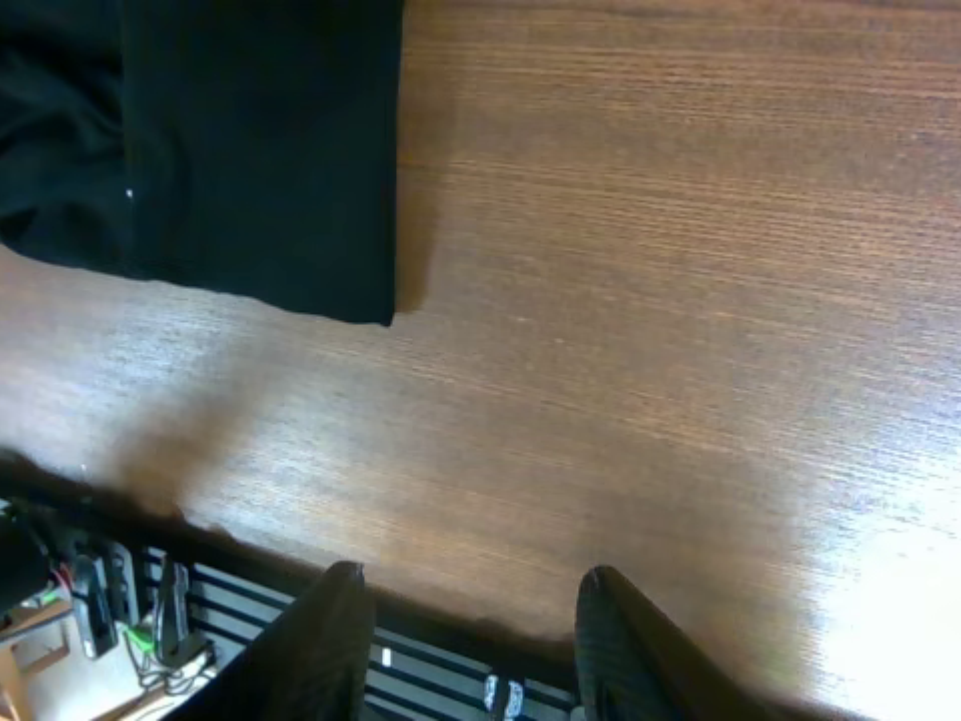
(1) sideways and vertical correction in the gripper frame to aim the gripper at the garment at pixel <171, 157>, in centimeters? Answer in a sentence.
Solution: Aligning the claw with the garment at pixel <171, 157> in gripper coordinates takes 14.8 cm left and 3.0 cm up.
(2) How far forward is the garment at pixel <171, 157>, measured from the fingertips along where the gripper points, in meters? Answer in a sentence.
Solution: Along the gripper's pointing direction, the garment at pixel <171, 157> lies ahead of the fingertips by 0.254 m.
